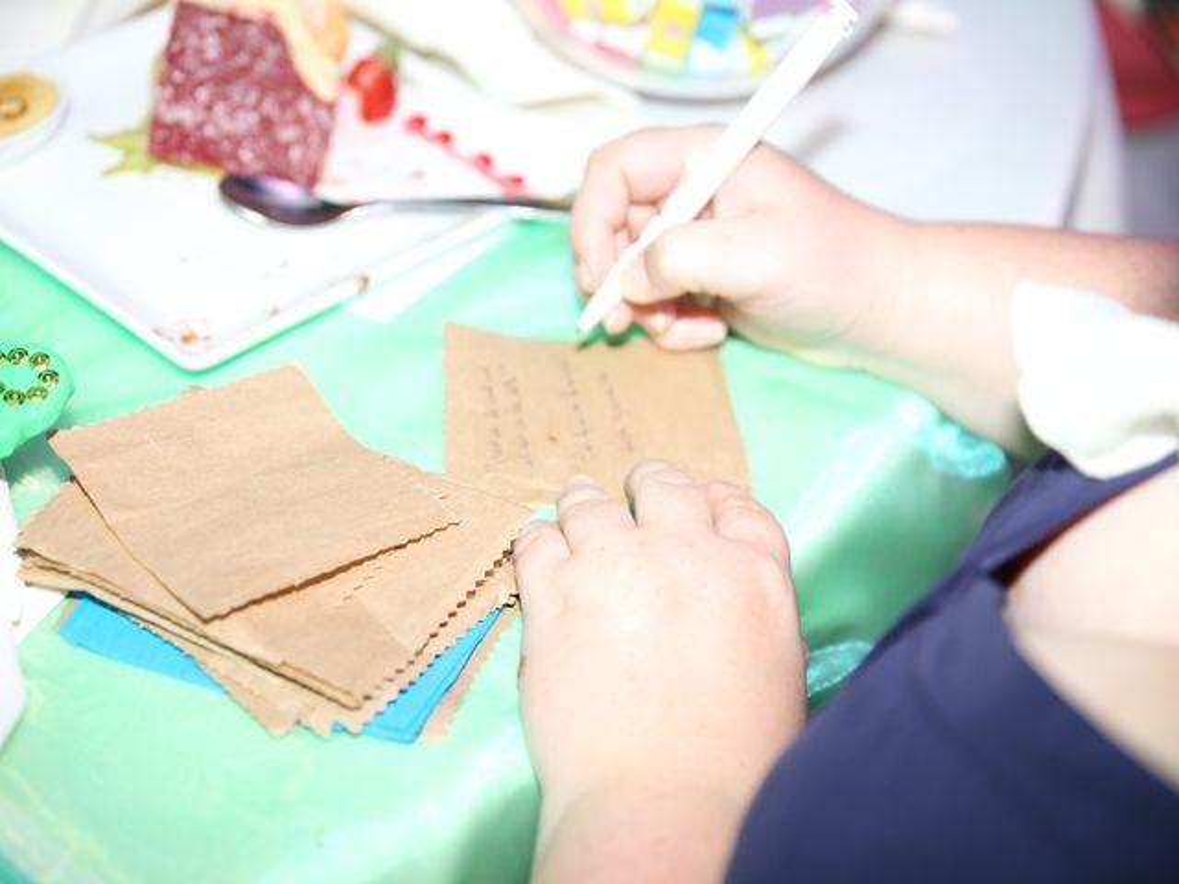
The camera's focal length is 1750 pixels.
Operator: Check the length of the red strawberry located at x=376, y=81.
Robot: 3.6 cm
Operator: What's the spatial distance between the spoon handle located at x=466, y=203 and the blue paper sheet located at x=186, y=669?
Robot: 24.6 cm
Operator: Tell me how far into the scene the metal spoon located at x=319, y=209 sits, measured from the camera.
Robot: 70.5 cm
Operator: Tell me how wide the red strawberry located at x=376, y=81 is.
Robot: 2.1 cm
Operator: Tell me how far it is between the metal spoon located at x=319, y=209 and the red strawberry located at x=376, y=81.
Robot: 7.8 cm
